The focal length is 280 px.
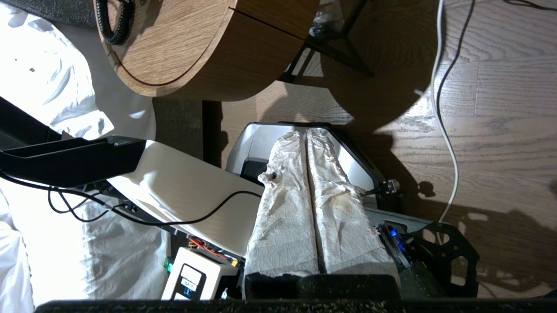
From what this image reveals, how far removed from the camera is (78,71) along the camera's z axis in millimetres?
732

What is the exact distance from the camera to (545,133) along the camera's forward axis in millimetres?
608

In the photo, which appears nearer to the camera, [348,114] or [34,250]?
[348,114]

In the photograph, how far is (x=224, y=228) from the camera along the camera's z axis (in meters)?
0.438

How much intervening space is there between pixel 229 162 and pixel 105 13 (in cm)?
46.2

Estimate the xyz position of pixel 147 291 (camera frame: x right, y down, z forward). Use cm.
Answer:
(-45.8, 46.8, 97.4)

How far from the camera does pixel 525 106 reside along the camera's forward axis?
62.1cm

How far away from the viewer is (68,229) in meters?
0.830

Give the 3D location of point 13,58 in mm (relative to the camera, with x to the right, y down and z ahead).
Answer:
(-651, -245, 682)

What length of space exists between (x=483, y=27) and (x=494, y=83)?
5.25 inches

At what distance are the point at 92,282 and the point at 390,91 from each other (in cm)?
104.4

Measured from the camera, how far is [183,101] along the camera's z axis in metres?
1.023

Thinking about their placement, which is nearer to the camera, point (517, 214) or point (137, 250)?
point (517, 214)

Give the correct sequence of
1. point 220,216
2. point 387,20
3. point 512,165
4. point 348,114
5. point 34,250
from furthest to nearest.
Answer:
point 34,250 > point 348,114 > point 387,20 > point 512,165 > point 220,216

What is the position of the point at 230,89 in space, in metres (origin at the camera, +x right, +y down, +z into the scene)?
(-0.074, -0.107, 0.437)

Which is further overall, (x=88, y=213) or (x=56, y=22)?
(x=88, y=213)

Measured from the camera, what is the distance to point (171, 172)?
0.376 m

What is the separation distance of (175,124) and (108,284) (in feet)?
1.831

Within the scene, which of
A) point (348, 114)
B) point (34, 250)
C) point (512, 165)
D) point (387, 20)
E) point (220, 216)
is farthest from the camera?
point (34, 250)

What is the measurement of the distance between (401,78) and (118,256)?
101.3cm

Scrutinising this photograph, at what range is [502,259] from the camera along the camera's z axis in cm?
69.1

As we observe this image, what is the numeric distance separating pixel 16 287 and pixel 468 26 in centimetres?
174.7

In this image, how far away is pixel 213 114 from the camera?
1.183 meters
